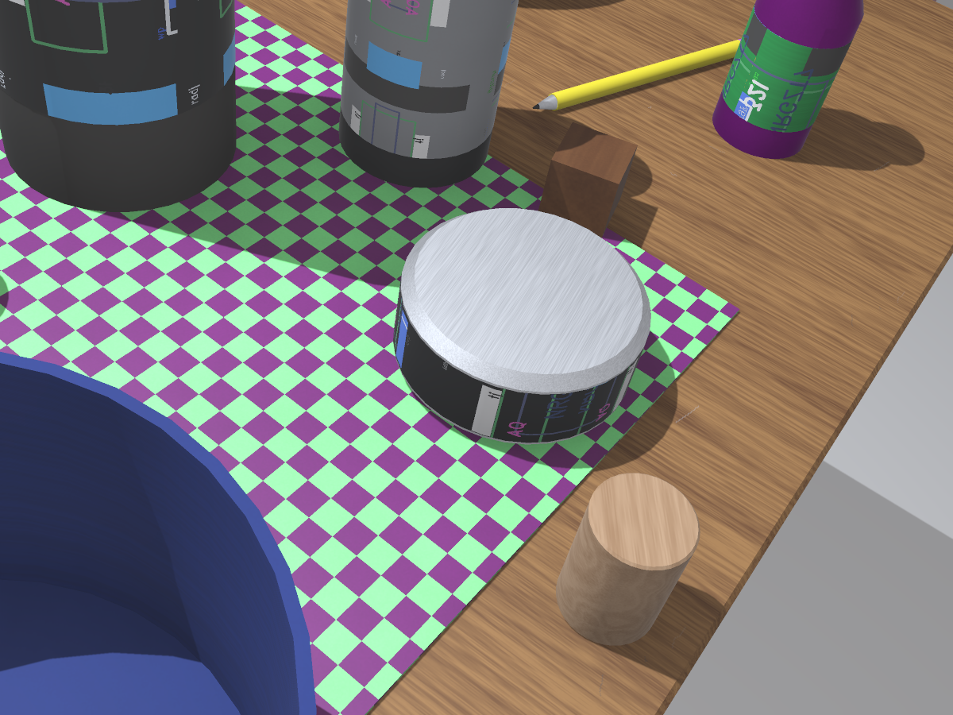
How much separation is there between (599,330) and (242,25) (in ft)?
0.82

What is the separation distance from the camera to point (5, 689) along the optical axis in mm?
280

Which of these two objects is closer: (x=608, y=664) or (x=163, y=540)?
(x=163, y=540)

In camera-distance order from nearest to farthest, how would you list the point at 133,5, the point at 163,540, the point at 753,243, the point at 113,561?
the point at 163,540, the point at 113,561, the point at 133,5, the point at 753,243

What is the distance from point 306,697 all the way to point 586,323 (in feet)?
0.61

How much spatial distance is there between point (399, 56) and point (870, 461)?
1268 millimetres

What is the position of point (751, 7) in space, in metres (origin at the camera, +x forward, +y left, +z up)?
(0.582, -0.147, 0.186)

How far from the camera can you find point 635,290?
369 mm

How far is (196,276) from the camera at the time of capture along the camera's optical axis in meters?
0.39

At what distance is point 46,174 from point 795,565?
1167 mm

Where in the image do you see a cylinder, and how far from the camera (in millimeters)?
[626, 558], 289 millimeters

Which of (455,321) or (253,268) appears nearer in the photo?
(455,321)

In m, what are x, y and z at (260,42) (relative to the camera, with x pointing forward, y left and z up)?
(0.491, 0.097, 0.141)

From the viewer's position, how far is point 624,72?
0.51 m

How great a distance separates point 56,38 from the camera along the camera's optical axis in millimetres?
351

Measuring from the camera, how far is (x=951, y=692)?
4.212ft

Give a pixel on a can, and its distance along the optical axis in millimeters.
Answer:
(519, 325), 350 millimeters

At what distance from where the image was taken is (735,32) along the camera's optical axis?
0.56m

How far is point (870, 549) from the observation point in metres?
1.40
